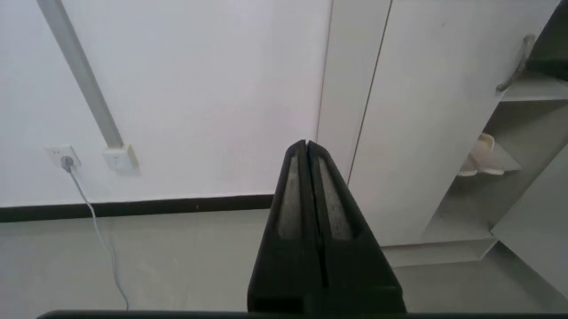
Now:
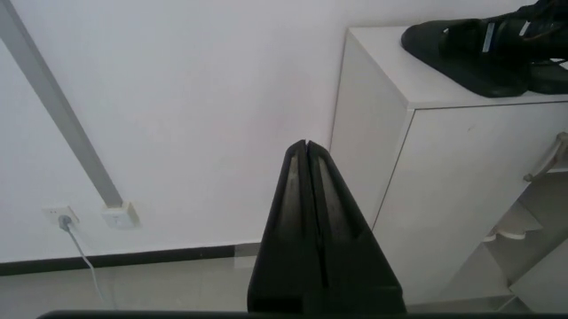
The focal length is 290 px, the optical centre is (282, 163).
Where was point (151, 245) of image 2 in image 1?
[149, 193]
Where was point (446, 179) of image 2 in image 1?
[423, 81]
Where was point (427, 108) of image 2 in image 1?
out of view
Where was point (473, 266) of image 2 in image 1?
[458, 214]
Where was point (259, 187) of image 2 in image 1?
[254, 132]
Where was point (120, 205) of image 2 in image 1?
[120, 146]
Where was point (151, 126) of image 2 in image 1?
[153, 60]
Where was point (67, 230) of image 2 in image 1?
[70, 172]
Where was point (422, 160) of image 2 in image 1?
[399, 55]
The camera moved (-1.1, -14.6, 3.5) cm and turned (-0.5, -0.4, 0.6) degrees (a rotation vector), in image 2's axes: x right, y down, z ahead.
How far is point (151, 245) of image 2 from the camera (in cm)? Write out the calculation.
Same point in image 1: (149, 193)
Lens distortion: small
Without the rotation = (149, 193) rotated by (0.5, 0.4, -0.6) degrees = (152, 192)
Disparity in y = 192 - 245 = -53 px
Pixels from centre = 192 - 163 = 29 px
Depth = (focal length × move down - pixels from centre × move ahead) / disparity = (290 × (-14.6) - 29 × 3.5) / (-53) = (-4234 - 101.5) / (-53) = -4335.5 / (-53) = 81.8 cm
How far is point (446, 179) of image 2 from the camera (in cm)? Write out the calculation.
Same point in image 1: (423, 81)
Lens distortion: small
Without the rotation = (423, 81) rotated by (0.5, 0.4, -0.6) degrees = (425, 76)
Disparity in y = 76 - 179 = -103 px
Pixels from centre = 76 - 163 = -87 px
Depth = (focal length × move down - pixels from centre × move ahead) / disparity = (290 × (-14.6) - (-87) × 3.5) / (-103) = (-4234 - (-304.5)) / (-103) = -3929.5 / (-103) = 38.2 cm
